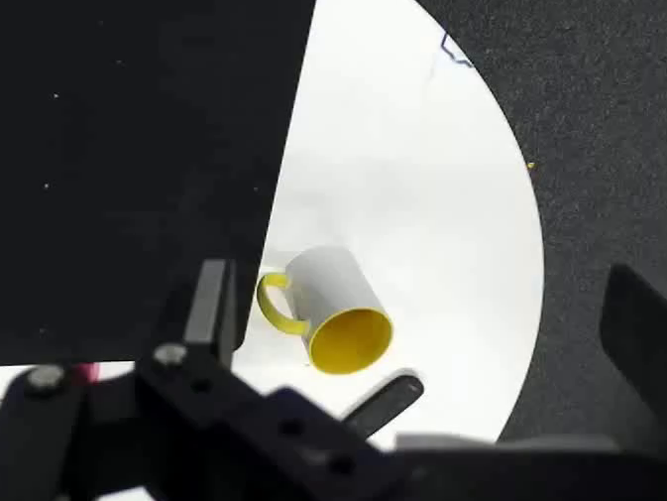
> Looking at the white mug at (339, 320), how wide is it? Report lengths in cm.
I'd estimate 8.0 centimetres.
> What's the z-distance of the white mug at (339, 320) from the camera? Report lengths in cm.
Close to 68.2 centimetres.
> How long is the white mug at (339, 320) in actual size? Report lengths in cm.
I'd guess 11.9 centimetres.
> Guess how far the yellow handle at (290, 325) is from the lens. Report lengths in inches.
Looks like 25.6 inches.
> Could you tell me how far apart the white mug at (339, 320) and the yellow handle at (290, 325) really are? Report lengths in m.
Approximately 0.055 metres.
